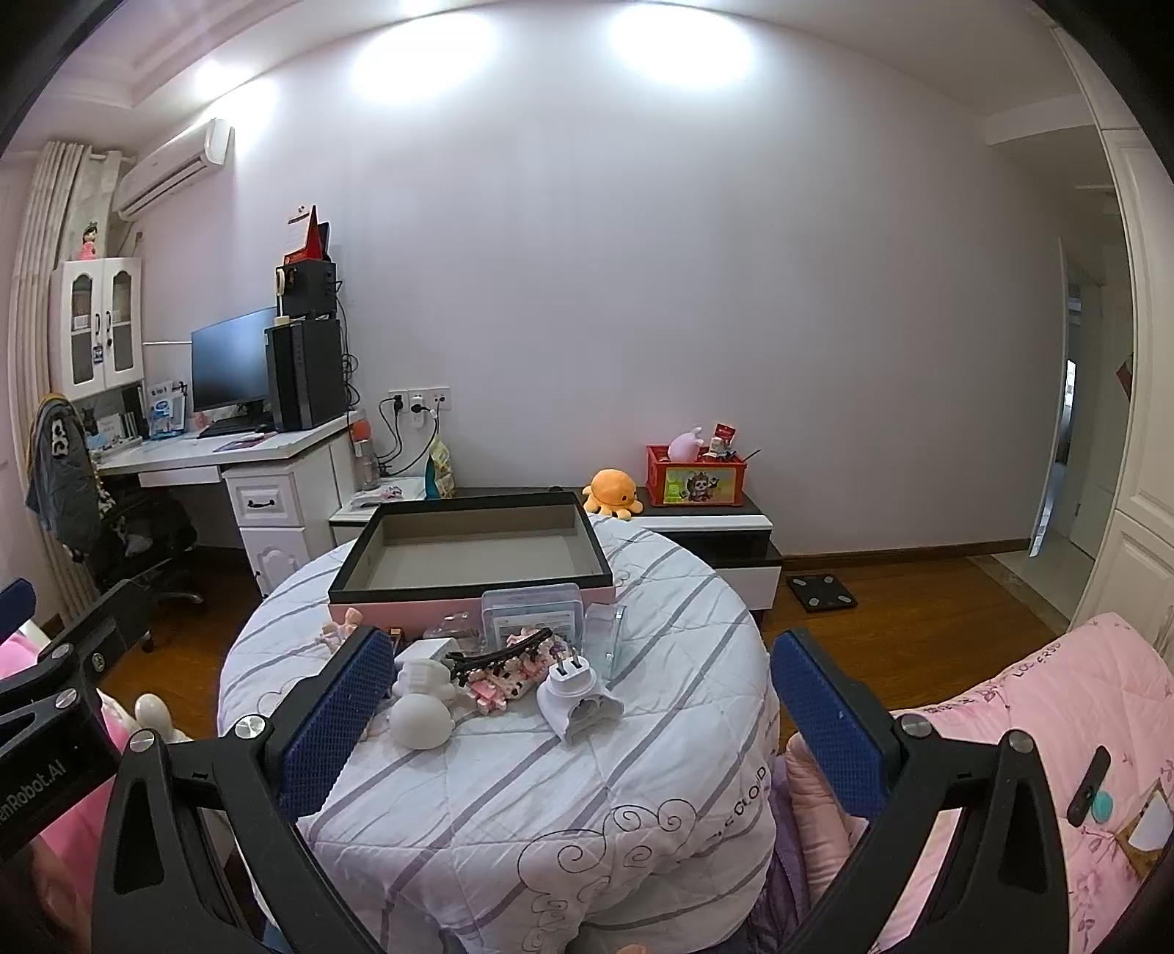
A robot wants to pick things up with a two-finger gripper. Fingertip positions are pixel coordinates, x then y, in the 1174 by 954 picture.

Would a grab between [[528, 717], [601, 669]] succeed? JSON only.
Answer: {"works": true}

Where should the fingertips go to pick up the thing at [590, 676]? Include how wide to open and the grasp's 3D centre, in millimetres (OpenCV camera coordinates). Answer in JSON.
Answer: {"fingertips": [[523, 710], [616, 674]], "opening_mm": 80, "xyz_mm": [-5, 143, 322]}

